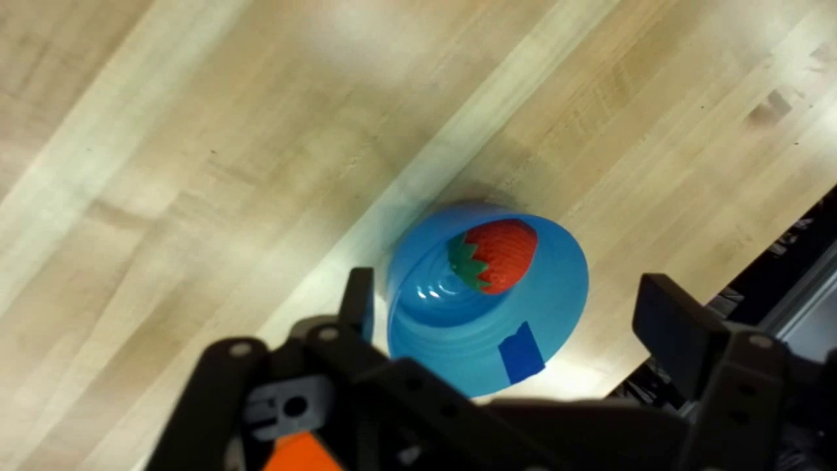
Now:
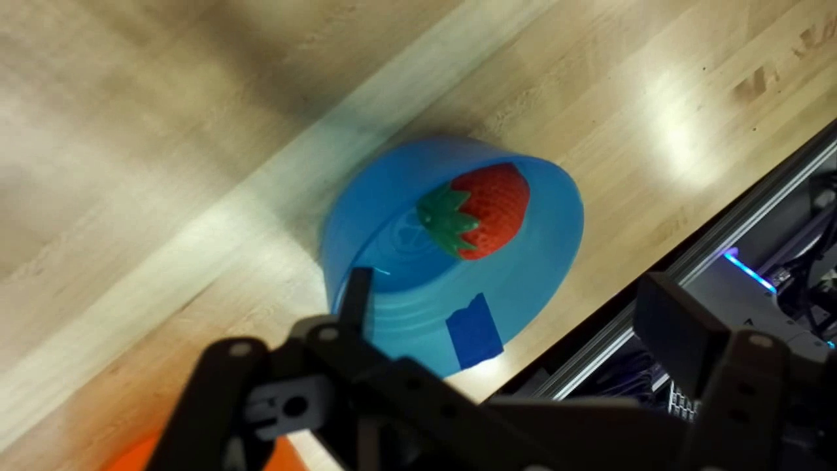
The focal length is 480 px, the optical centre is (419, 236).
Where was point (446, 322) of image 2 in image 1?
[498, 347]
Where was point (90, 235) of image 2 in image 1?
[243, 299]
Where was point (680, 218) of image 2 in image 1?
[741, 237]
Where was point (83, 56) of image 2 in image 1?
[231, 197]
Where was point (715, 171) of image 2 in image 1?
[765, 189]
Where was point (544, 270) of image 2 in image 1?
[568, 296]
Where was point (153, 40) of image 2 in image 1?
[266, 181]
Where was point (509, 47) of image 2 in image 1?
[501, 133]
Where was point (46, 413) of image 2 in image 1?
hidden
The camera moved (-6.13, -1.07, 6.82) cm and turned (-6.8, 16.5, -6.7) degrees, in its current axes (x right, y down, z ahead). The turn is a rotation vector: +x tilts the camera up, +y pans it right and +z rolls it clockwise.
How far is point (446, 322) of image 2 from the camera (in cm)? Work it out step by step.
In image 1: (498, 347)
Lens distortion: small
Corrected for the turn = (498, 347) rotated by (6.8, -16.5, 6.7) degrees = (349, 288)
Shift in x = 349 - 446 = -97 px
Pixels from centre = 349 - 419 = -70 px
Depth = (focal length * move right - pixels from centre * move ahead) / shift = (480 * (-6.13) - (-70) * 6.82) / (-97) = (-2942.4 - (-477.4)) / (-97) = -2465 / (-97) = 25.4 cm
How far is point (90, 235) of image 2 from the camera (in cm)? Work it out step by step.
In image 1: (243, 299)
Lens distortion: small
Corrected for the turn = (243, 299) rotated by (6.8, -16.5, 6.7) degrees = (60, 214)
Shift in x = 60 - 90 = -30 px
Pixels from centre = 60 - 419 = -359 px
Depth = (focal length * move right - pixels from centre * move ahead) / shift = (480 * (-6.13) - (-359) * 6.82) / (-30) = (-2942.4 - (-2448.38)) / (-30) = -494.02 / (-30) = 16.5 cm
